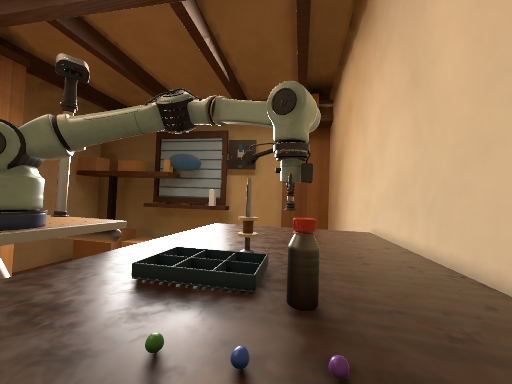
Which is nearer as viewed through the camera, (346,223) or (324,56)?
(346,223)

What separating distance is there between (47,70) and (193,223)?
8.834ft

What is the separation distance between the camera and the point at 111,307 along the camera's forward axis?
1.047 ft

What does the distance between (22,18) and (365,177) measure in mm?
2593

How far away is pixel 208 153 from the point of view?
11.892 ft

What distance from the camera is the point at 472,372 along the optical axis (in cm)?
21.9

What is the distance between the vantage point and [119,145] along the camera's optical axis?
410.2 cm

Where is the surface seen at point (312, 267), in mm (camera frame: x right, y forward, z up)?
(82, 329, -109)

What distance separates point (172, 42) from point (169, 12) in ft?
1.31

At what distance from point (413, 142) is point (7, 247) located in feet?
11.25

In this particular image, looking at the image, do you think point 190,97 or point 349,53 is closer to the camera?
point 190,97

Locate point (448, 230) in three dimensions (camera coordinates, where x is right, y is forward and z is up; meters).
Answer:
(0.500, 0.593, -0.100)

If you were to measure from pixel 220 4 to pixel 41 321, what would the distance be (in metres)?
2.33

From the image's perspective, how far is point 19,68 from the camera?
91.19 inches

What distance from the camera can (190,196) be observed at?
3650 millimetres

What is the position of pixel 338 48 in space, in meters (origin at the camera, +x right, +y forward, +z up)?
(0.854, 2.361, 1.486)

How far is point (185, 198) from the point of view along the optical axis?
11.973 feet

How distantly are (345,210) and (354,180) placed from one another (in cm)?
39.1

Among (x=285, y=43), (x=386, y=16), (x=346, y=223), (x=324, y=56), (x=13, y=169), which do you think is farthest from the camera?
(x=324, y=56)

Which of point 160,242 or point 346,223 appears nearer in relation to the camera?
point 160,242

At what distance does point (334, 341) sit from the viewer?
0.26 metres

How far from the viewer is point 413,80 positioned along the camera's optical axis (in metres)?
0.81

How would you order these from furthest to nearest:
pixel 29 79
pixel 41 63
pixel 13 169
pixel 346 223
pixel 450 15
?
pixel 29 79 > pixel 41 63 > pixel 346 223 > pixel 450 15 > pixel 13 169
